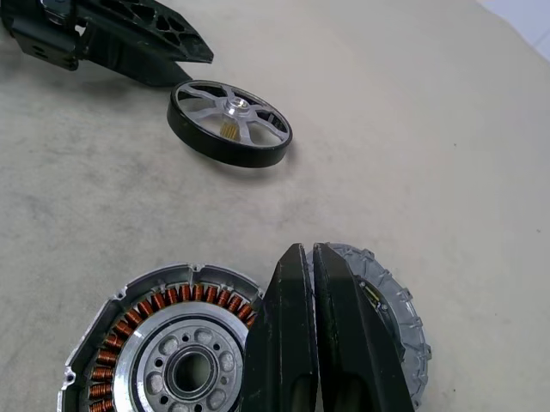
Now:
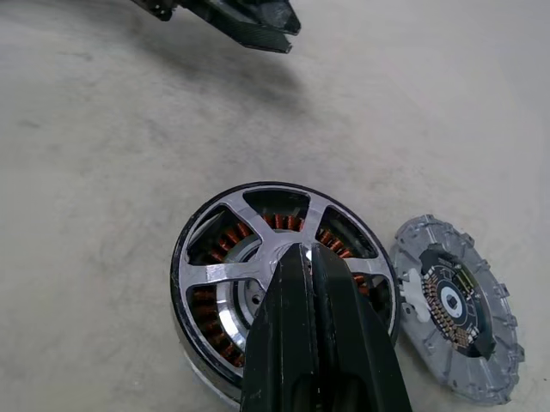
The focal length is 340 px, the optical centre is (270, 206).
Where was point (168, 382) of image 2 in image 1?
out of view
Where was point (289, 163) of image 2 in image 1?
[192, 218]
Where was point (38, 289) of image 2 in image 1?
out of view
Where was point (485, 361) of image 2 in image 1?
hidden
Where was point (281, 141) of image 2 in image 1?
[181, 196]
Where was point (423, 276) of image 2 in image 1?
hidden
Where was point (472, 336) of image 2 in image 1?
hidden
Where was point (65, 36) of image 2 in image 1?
out of view
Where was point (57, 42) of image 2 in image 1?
out of view
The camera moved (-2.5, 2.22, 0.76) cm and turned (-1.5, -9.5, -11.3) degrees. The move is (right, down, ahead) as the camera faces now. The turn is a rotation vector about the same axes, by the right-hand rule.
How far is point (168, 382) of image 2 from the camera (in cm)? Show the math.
Same point in image 1: out of view, so can't triangulate
Depth by eye ≈ 13.2 cm
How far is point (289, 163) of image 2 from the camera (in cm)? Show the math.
Same point in image 1: (192, 218)
Lens distortion: small
Corrected for the turn = (192, 218) rotated by (1.5, 9.5, 11.3) degrees = (249, 199)
Disparity in x = 249 - 289 = -40 px
Pixels from centre = 249 - 270 = -21 px
Depth = (focal length × move right - pixels from centre × move ahead) / disparity = (340 × (-2.5) - (-21) × 0.76) / (-40) = (-850 - (-15.96)) / (-40) = -834.04 / (-40) = 20.9 cm
